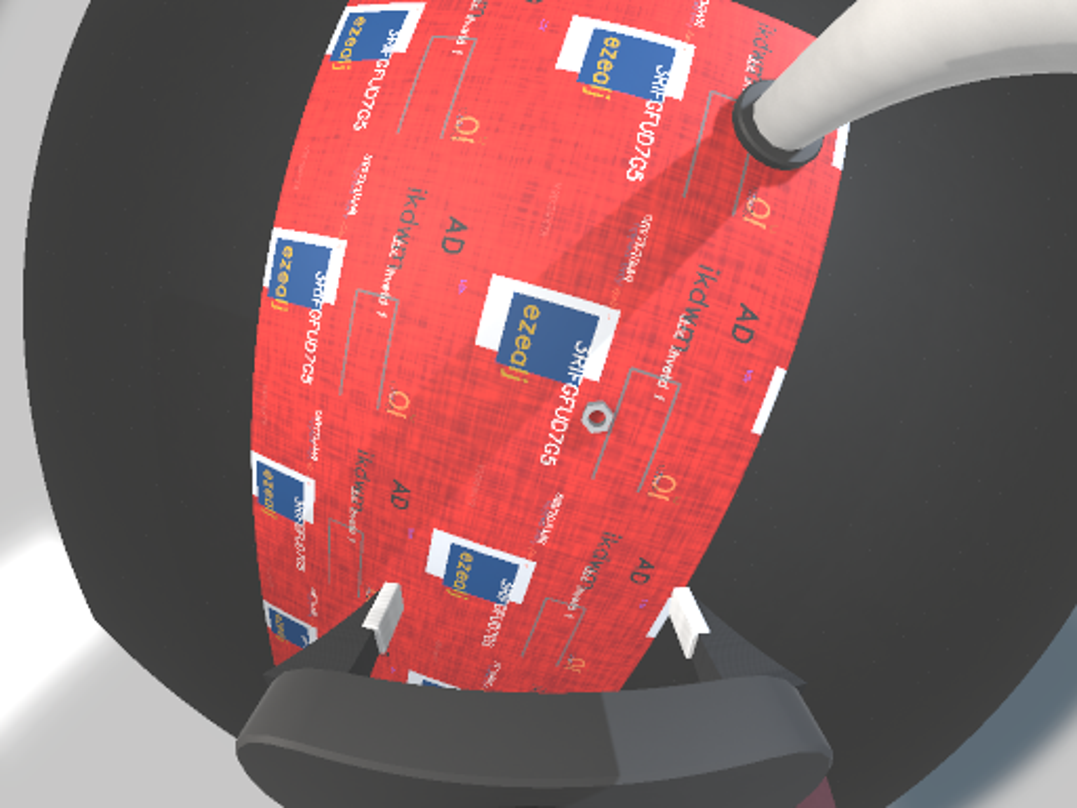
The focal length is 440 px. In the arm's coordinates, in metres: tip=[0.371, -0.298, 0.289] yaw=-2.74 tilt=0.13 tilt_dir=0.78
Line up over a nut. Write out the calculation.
Nut: at (596, 426)
Going straight down, the gripper lands at: (574, 412)
Error right in the image ~ 0.022 m
Error up in the image ~ -0.009 m
Image right, in the arm's axes = (cos(yaw), sin(yaw)) = (cos(-2.74), sin(-2.74)) = (-0.920, -0.391)
Image up, in the arm's axes = (-sin(yaw), cos(yaw)) = (0.391, -0.920)
Move = error right * image right + error up * image up = 0.022 * (-0.920, -0.391) + (-0.009) * (0.391, -0.920) = (-0.024, 0.000) m
New position = tip + move = (0.371, -0.298) + (-0.024, 0.000) = (0.347, -0.298) m
Length of the move = sqrt((-0.024)**2 + 0.000**2) = 0.024 m
Lined up to begin with (within 0.02 m)? 0.024 >= 0.02, so no
